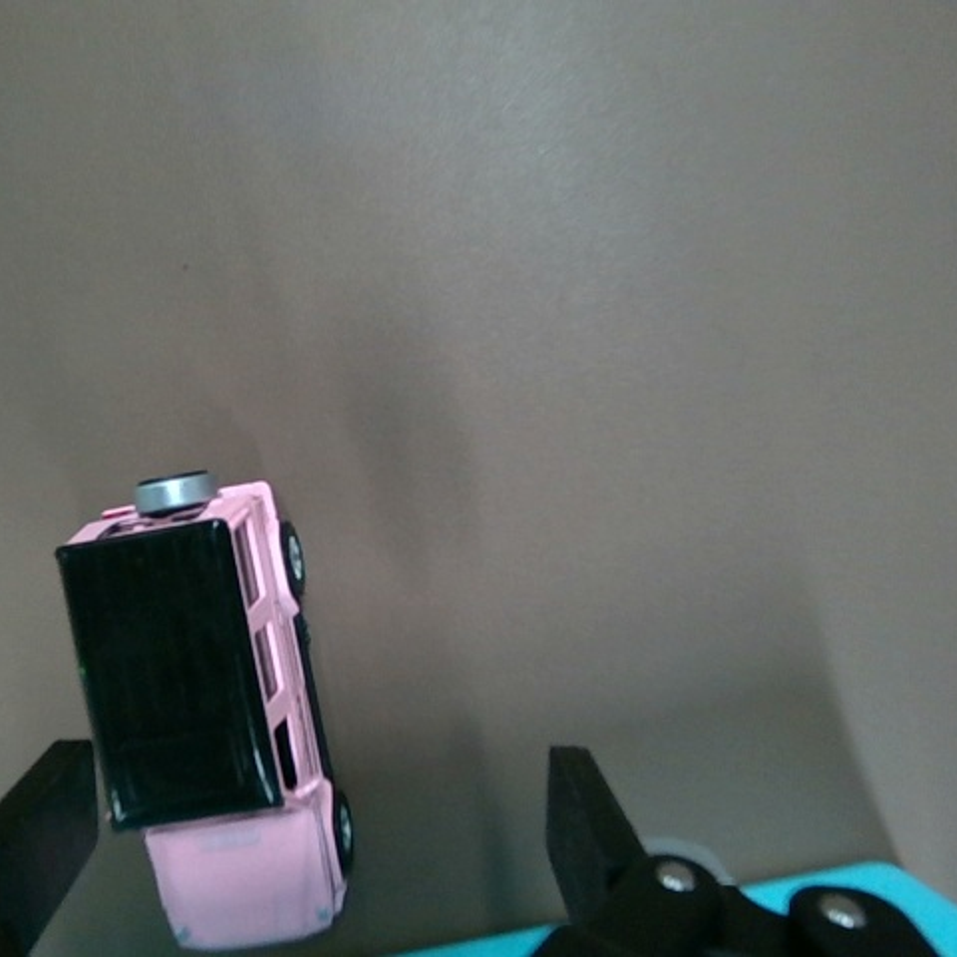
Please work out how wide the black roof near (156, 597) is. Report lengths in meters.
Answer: roughly 0.035m
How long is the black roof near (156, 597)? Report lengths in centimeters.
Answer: roughly 6.0cm
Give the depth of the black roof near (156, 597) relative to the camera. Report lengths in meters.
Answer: roughly 0.156m
